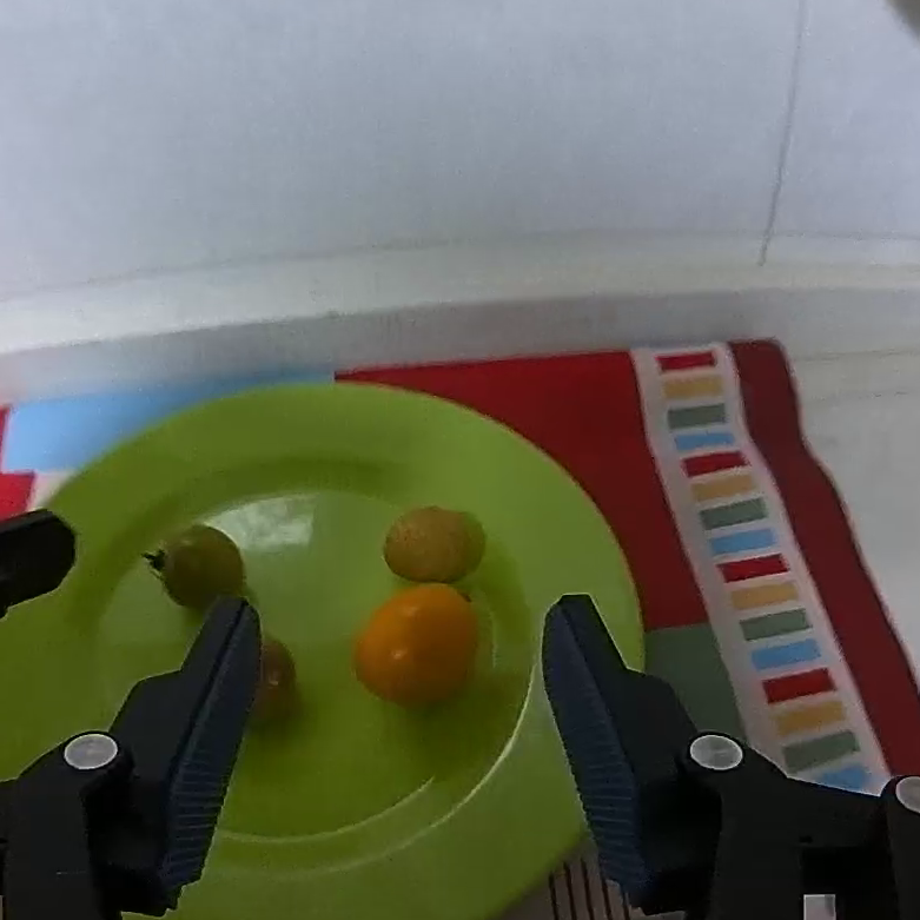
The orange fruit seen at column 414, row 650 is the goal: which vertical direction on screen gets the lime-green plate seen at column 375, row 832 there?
up
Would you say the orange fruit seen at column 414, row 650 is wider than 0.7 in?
yep
